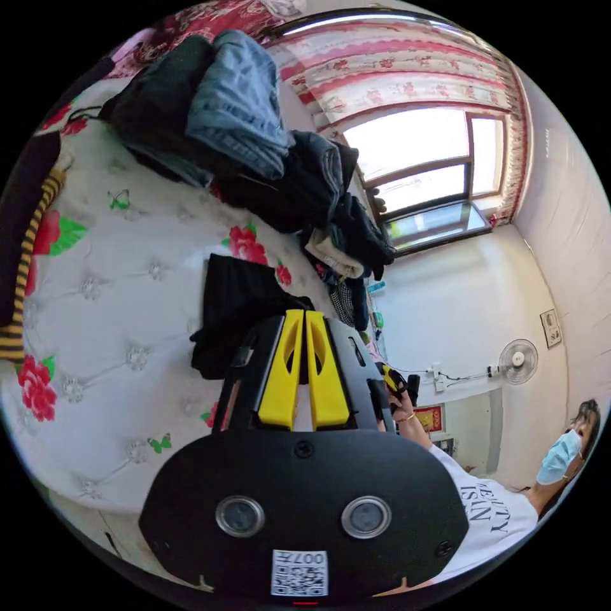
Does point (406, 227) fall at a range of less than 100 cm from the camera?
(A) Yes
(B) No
(B)
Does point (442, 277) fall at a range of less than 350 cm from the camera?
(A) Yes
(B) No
(A)
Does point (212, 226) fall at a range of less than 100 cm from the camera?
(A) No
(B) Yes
(B)
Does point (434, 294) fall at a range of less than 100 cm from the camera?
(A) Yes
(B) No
(B)
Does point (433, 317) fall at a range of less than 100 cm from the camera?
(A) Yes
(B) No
(B)
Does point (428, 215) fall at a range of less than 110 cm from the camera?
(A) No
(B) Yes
(A)
